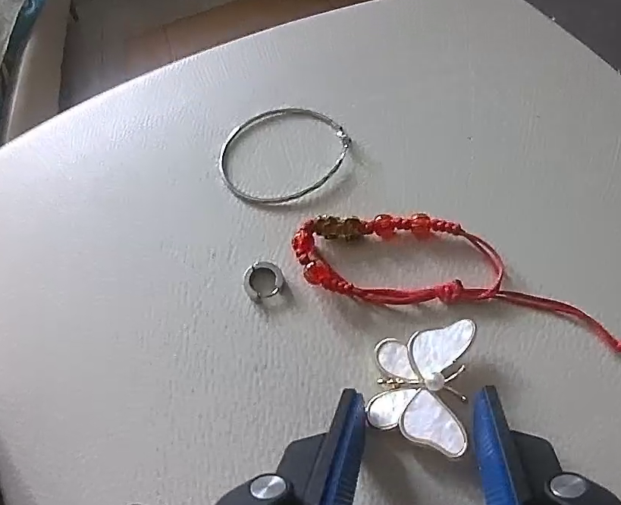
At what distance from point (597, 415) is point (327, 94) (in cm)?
16.6

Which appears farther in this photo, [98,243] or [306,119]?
[306,119]

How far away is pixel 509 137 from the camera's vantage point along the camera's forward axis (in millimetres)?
174

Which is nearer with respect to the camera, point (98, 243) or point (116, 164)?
point (98, 243)

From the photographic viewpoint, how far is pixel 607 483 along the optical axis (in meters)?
0.099

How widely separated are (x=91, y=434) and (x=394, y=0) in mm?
259

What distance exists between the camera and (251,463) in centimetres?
12.0

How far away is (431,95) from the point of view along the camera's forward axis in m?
0.192

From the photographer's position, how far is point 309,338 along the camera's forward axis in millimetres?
139

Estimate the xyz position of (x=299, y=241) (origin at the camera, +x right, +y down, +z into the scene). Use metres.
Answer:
(-0.004, -0.003, 0.149)

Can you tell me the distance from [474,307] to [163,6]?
4.662 feet

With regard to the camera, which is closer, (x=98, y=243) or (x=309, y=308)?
(x=309, y=308)

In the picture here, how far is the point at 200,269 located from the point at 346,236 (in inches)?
2.01

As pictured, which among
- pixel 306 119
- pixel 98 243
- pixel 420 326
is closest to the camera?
pixel 420 326

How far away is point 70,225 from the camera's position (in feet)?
0.584

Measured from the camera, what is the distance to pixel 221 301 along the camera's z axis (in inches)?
5.90

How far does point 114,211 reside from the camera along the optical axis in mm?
178

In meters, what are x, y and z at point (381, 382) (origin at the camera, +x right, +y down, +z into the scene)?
(0.020, 0.037, 0.128)

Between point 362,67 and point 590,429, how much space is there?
180mm

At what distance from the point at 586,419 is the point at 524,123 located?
12.4 centimetres

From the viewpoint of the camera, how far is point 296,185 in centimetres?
17.2

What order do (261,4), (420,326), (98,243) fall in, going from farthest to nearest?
(261,4), (98,243), (420,326)

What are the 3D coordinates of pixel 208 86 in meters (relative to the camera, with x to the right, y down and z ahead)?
(-0.053, -0.080, 0.215)
